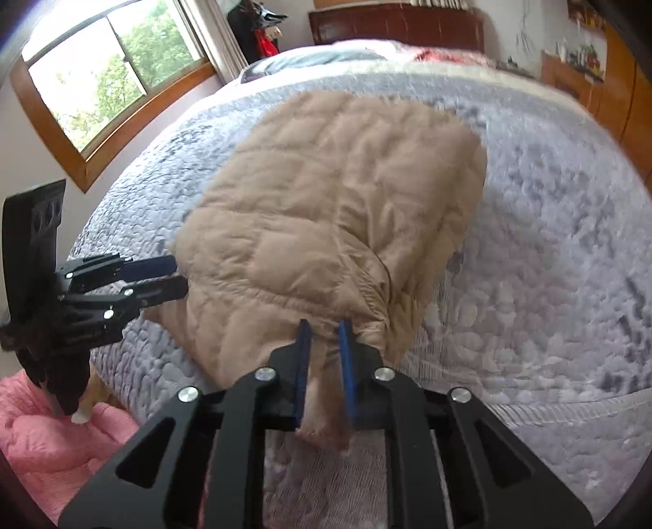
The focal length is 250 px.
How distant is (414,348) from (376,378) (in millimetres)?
131

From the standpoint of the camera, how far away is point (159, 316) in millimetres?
196

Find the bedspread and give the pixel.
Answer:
[550,244]

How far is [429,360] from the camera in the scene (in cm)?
18.1

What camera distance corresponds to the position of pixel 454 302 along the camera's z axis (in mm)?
198

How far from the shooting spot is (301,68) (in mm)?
861

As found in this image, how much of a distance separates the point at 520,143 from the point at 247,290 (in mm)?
424

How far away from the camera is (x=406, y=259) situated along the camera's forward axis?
0.144 metres

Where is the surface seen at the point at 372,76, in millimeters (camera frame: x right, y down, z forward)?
(112, -474, 483)

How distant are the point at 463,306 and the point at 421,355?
0.057m

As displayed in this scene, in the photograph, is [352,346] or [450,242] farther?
[450,242]

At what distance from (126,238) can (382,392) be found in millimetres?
555

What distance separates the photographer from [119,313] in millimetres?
125

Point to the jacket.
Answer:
(334, 195)

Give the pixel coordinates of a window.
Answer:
(114,69)

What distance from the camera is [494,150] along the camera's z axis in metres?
0.271

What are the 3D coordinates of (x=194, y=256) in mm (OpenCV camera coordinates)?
(-112, -8, 190)

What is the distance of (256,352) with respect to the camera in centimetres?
13.7

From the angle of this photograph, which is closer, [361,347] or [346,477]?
[361,347]
